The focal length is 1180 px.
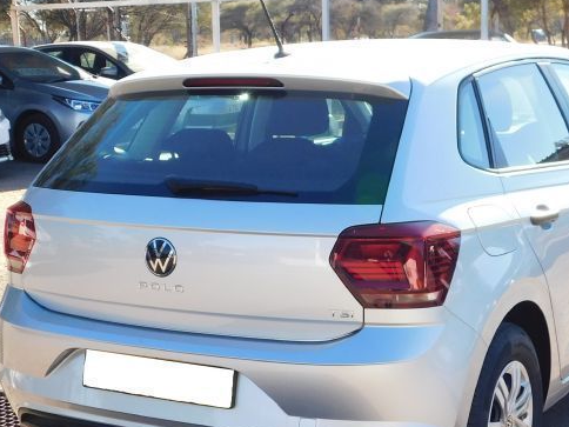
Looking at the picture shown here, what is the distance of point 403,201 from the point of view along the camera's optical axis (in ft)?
11.5

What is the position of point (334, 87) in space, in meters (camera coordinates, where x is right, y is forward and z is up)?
(0.16, 3.80, 0.40)

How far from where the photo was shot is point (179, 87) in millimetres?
4110

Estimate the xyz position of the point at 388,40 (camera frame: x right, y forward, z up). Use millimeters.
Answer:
(423, 4822, 701)

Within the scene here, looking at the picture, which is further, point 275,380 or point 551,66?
point 551,66

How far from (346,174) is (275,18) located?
59.7 m

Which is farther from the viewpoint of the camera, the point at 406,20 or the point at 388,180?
the point at 406,20

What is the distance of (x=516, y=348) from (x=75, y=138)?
173cm

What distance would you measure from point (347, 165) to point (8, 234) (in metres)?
1.28

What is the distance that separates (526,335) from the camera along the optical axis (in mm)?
3974

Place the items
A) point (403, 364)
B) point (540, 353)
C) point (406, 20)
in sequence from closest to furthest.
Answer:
point (403, 364) → point (540, 353) → point (406, 20)

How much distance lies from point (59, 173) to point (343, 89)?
1059mm

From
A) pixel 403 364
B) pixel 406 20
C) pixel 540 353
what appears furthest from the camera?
pixel 406 20

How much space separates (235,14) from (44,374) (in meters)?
64.1

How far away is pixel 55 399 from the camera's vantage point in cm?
390

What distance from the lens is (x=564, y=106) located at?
4.79 meters

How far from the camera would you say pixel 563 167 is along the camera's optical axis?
4493mm

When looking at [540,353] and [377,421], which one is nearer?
[377,421]

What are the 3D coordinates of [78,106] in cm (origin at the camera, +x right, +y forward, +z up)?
(-259, 1507, 134)

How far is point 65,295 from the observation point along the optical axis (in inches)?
155

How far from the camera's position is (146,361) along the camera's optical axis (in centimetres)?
370

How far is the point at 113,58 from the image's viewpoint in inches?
709

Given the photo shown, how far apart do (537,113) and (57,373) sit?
2.06 m
